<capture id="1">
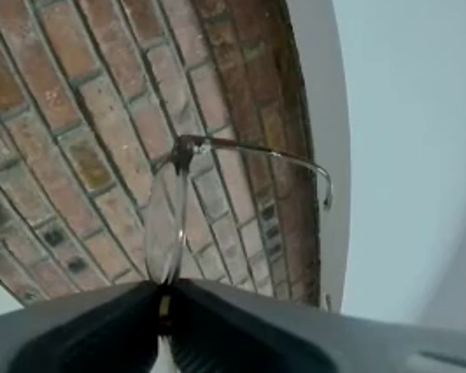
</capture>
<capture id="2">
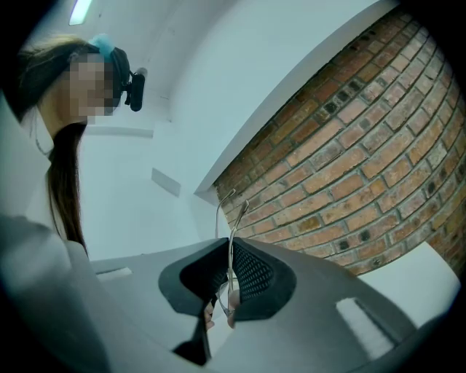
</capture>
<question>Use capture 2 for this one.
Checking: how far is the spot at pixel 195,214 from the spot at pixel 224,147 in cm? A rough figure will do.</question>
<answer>~42 cm</answer>
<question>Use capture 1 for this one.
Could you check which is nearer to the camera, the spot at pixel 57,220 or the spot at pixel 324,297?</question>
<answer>the spot at pixel 57,220</answer>
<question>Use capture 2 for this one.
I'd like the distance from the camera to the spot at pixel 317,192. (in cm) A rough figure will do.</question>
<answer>~32 cm</answer>
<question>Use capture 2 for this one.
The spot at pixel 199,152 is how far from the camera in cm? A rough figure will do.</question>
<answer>~55 cm</answer>
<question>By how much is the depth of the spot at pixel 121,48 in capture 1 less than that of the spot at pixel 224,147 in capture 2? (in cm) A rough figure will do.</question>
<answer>10 cm</answer>
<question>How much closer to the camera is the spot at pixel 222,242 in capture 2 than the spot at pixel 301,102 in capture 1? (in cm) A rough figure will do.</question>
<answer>47 cm</answer>
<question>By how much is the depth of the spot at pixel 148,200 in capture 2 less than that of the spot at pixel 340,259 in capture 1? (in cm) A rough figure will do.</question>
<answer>13 cm</answer>
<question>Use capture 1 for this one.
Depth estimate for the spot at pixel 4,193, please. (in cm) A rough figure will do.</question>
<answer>~30 cm</answer>
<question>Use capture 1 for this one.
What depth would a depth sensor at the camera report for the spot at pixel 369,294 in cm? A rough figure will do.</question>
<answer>~83 cm</answer>
